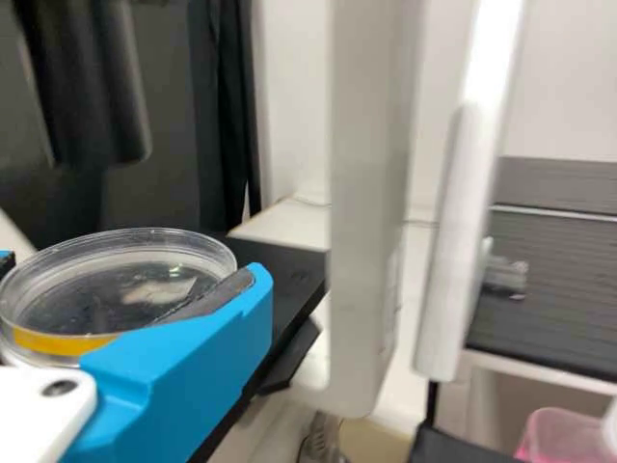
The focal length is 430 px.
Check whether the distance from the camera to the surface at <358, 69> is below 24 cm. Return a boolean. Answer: true
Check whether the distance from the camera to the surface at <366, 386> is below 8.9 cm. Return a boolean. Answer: false
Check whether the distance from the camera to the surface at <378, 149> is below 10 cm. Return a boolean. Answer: false
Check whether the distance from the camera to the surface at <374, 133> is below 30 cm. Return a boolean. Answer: true
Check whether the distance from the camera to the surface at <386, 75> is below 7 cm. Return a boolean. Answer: false
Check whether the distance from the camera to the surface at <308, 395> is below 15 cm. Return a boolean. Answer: false
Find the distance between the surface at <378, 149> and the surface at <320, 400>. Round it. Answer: Close to 12 cm.
